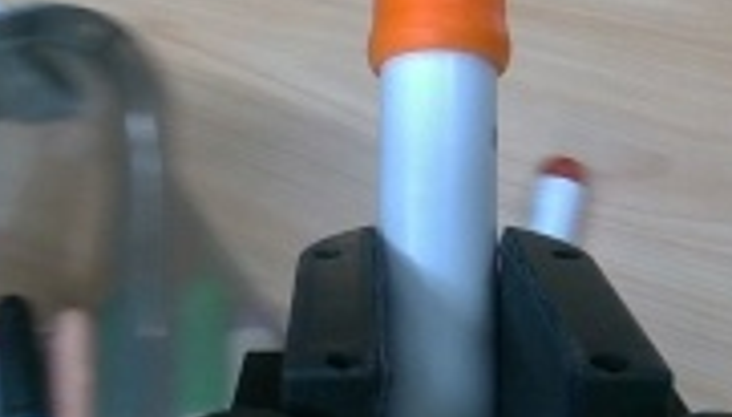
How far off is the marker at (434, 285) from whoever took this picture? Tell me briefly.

Roughly 9.5 cm from the viewpoint.

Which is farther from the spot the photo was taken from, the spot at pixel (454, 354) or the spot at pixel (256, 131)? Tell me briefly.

The spot at pixel (256, 131), I'd say.

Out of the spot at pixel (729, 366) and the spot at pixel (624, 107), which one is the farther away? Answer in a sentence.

It's the spot at pixel (624, 107).

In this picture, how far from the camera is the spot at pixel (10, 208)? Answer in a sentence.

The spot at pixel (10, 208) sits about 34.4 cm away.

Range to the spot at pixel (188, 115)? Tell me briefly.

34.1 cm or so.

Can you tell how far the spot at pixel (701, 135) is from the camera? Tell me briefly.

Looks like 28.1 cm.

